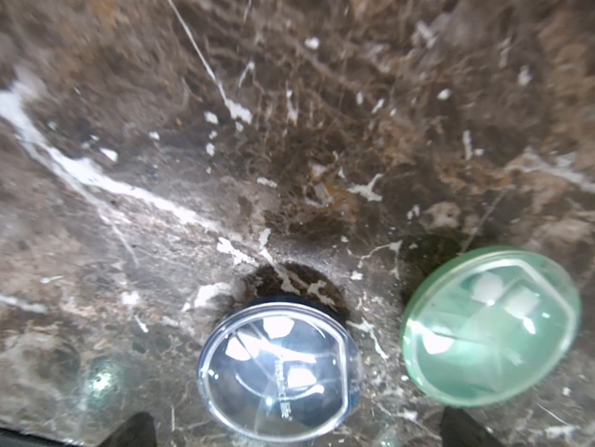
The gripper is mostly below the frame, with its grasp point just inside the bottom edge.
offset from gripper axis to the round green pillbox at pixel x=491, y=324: 8.8 centimetres to the right and 0.0 centimetres up.
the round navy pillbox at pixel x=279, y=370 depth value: 13.7 centimetres.
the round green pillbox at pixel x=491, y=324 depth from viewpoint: 13.8 centimetres.
